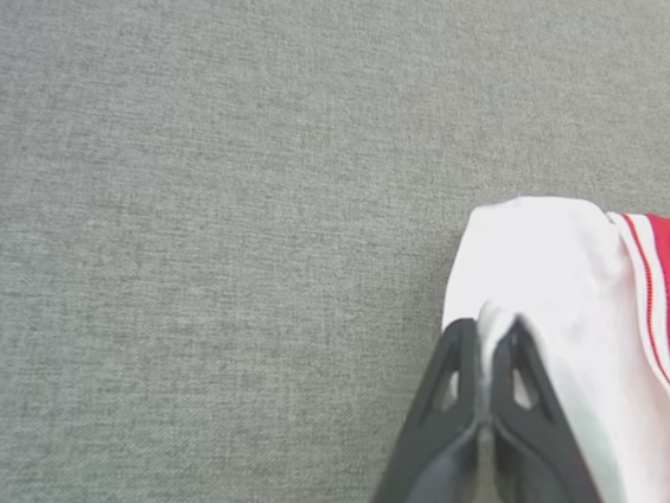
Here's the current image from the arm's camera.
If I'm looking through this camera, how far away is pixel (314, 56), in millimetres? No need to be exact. 230 millimetres.
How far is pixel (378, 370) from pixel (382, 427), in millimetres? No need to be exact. 17 millimetres.
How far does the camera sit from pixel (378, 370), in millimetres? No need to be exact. 170 millimetres.
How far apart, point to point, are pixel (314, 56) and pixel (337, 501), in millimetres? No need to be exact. 160 millimetres.
